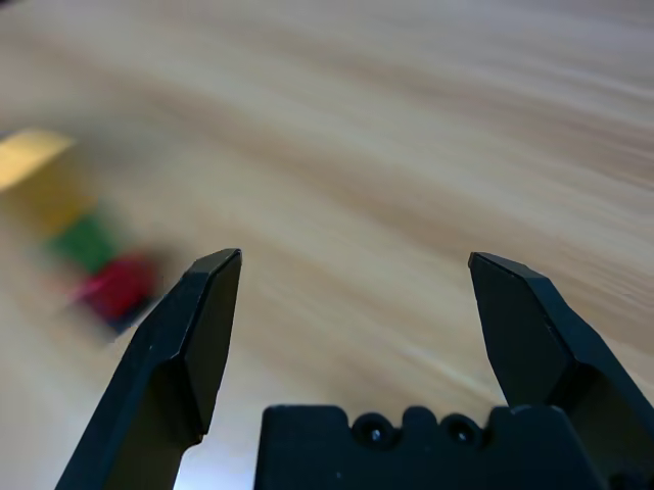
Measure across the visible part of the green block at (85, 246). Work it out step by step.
Real span ~ 2.8 cm
Edges: (68, 260), (107, 231)
Span in the image = sqrt((107 - 68)**2 + (260 - 231)**2) = 49 px
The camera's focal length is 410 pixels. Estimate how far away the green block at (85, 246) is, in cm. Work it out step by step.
Distance from the camera = focal length * real span / span in the image = 410 * 2.8 / 49 = 23.4 cm
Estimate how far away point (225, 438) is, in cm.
23.0
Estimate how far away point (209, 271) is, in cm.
10.4
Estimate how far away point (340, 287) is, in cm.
28.7
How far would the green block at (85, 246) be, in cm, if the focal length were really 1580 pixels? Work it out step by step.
Distance from the camera = focal length * real span / span in the image = 1580 * 2.8 / 49 = 90.3 cm
